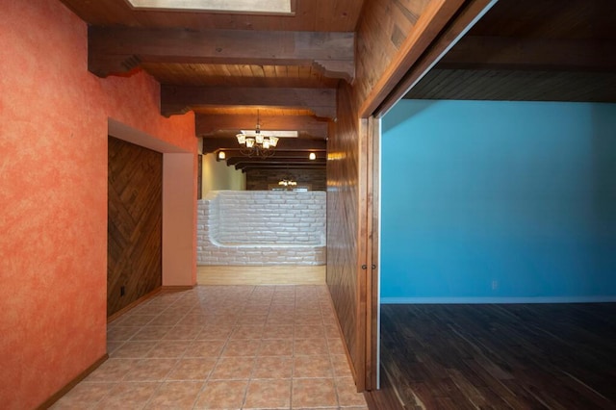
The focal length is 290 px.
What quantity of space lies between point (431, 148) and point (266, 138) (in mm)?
2739

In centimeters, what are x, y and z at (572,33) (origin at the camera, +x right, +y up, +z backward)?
(226, 147, -245)

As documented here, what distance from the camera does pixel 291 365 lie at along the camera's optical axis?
235 centimetres

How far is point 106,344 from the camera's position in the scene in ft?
8.18

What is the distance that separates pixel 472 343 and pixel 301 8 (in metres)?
3.15

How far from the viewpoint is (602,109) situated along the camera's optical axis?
381 cm

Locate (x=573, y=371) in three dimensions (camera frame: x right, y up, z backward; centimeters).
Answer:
(208, -130, -224)

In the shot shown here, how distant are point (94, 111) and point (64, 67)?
37 centimetres

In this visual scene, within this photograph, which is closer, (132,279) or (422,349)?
(422,349)

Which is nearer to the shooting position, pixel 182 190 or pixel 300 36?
pixel 300 36

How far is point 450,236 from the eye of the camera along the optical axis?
3748mm

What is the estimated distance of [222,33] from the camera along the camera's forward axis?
2.20m

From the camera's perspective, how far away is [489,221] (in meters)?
3.75

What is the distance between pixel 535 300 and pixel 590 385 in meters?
1.93

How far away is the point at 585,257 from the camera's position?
12.4 feet

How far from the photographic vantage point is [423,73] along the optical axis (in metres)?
1.27

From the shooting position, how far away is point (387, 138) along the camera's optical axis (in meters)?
3.71

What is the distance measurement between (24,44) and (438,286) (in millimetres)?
4430

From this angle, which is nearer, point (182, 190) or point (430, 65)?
point (430, 65)

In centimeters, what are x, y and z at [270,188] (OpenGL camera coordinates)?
(-178, 81, -1370)

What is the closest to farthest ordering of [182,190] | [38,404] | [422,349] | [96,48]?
[38,404], [96,48], [422,349], [182,190]

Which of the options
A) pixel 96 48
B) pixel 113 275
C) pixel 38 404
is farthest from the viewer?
pixel 113 275

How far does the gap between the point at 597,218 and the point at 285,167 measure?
1020 centimetres
